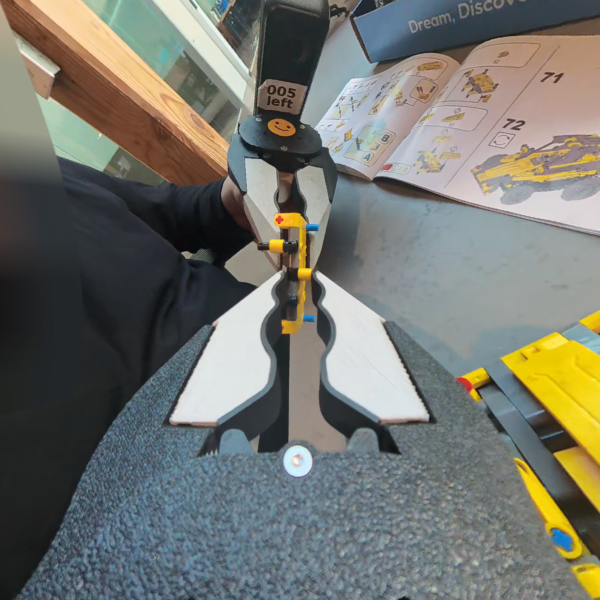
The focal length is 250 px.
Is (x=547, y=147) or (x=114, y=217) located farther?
(x=114, y=217)

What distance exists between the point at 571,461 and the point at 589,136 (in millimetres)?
184

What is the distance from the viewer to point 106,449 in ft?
0.19

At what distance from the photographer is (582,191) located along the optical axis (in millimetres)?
140

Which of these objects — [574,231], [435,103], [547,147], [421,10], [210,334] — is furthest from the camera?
[421,10]

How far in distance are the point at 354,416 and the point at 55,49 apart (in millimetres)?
968

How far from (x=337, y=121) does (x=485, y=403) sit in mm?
369

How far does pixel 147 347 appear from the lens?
0.25m

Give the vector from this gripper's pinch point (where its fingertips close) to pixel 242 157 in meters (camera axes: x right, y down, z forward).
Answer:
(-0.046, -0.101, 0.051)

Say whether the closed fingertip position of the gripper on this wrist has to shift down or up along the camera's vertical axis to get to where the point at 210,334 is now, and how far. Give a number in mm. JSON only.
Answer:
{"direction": "down", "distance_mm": 26}

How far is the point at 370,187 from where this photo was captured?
0.842 feet

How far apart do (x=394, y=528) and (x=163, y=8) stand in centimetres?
493.2

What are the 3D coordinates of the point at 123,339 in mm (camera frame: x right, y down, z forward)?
(-169, 38, 241)

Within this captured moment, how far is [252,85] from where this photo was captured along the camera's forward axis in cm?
376.3

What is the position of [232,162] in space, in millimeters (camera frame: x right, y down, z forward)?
(-53, -109, 198)

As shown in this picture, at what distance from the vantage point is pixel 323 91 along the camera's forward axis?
418 mm

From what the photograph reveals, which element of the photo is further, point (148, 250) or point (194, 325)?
point (148, 250)

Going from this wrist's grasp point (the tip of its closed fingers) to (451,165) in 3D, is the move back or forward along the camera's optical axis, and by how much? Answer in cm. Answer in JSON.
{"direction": "forward", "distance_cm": 4.3}

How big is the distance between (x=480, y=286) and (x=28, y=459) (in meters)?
0.33

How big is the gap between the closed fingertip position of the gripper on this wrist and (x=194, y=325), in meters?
0.17

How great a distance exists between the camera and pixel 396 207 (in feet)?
0.74

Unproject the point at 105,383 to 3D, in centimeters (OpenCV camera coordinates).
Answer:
(-16.9, 7.2, 21.8)

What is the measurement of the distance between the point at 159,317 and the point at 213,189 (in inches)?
7.36

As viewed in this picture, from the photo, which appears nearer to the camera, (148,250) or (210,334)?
(210,334)

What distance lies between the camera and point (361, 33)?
1.022 feet

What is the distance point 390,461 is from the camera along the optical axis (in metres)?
0.05

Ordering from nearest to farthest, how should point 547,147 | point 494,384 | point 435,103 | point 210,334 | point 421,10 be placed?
point 210,334 → point 494,384 → point 547,147 → point 435,103 → point 421,10
